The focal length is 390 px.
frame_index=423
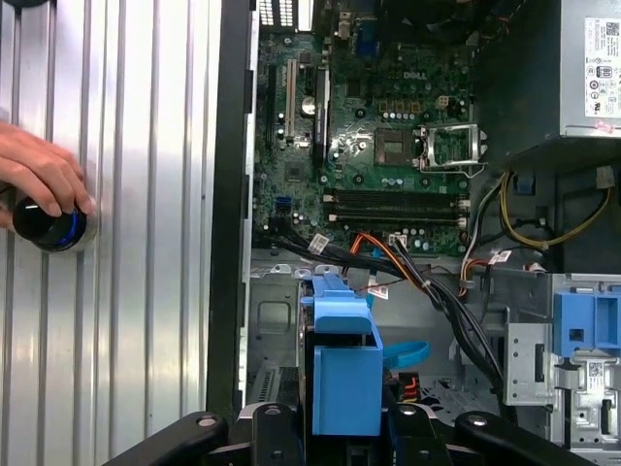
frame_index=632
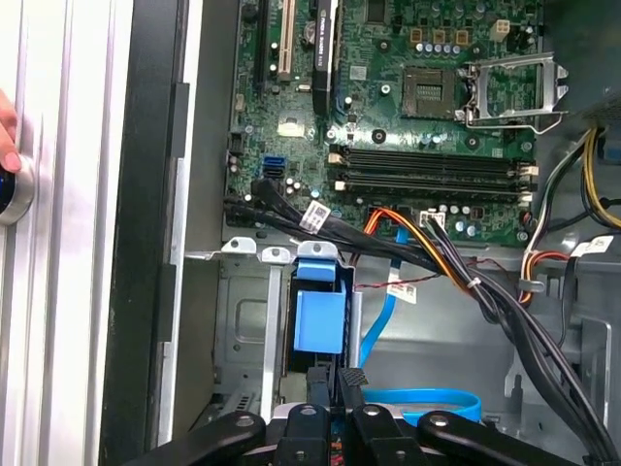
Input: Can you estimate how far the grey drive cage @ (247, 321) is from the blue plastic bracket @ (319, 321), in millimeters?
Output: 170 millimetres.
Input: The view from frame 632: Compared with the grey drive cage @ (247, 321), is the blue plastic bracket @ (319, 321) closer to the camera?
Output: Yes.
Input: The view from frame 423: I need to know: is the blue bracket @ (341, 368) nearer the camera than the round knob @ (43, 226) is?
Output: Yes.
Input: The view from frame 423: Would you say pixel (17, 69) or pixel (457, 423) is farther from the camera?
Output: Pixel (17, 69).
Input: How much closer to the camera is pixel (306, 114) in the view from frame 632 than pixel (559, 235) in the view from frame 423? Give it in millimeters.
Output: 122 millimetres.
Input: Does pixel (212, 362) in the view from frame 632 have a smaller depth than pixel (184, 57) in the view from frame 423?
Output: Yes.
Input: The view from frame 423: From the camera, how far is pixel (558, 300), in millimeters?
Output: 279 millimetres.
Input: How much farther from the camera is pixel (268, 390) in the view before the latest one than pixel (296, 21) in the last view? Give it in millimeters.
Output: 48 millimetres.
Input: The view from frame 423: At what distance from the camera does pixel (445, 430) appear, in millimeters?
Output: 114 millimetres.
